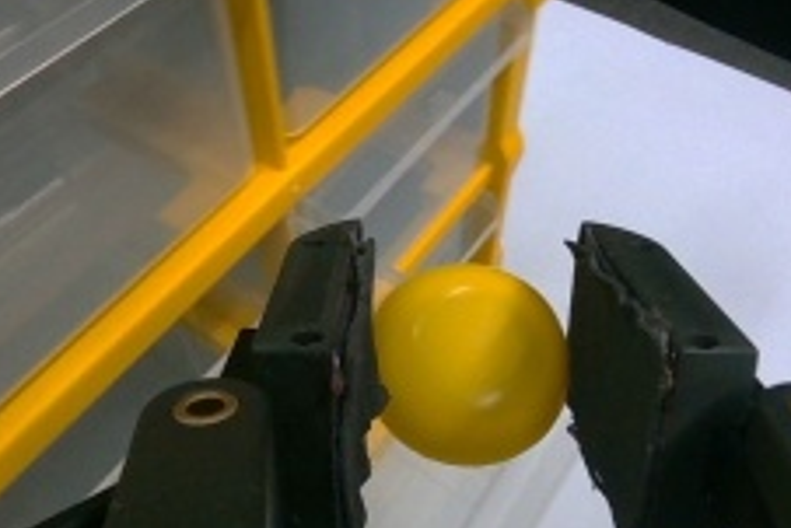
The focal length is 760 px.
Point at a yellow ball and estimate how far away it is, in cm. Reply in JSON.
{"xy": [470, 365], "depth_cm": 8.8}
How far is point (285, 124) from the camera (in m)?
0.191
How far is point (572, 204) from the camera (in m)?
0.473
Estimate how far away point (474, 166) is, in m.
0.319
